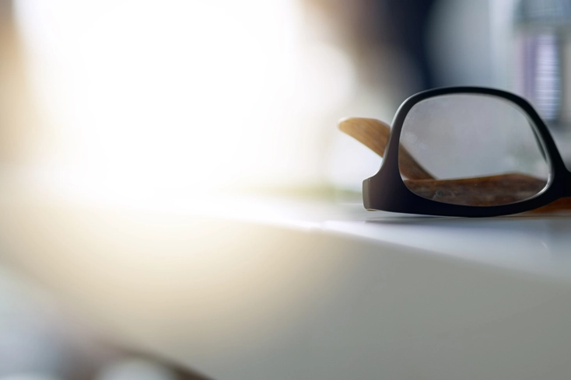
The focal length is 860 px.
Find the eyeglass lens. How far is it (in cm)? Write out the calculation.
Position in the image: (471, 151)
Edge pixels: (399, 139), (548, 165)
Apparent size = √((548 − 399)² + (165 − 139)²) = 151 px
True size ≈ 5.2 cm
Depth = focal length × true size / apparent size = 860 × 5.2 / 151 = 29.6 cm
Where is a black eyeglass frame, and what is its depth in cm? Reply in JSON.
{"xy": [561, 179], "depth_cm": 26.5}
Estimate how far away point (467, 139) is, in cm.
30.8
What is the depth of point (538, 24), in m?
0.433
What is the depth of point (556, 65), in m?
0.422
